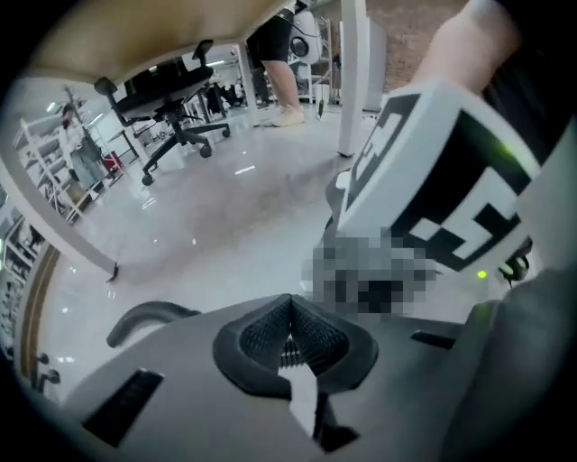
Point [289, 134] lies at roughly 69.1 cm from the camera.
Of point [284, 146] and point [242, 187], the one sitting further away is point [284, 146].
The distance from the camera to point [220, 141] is 78.6 cm.
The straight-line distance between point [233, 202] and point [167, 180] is 49.6 cm.
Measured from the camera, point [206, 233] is 29.1 cm away.
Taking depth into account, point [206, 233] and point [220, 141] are 83.4 cm apart.
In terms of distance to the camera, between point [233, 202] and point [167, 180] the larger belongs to point [167, 180].
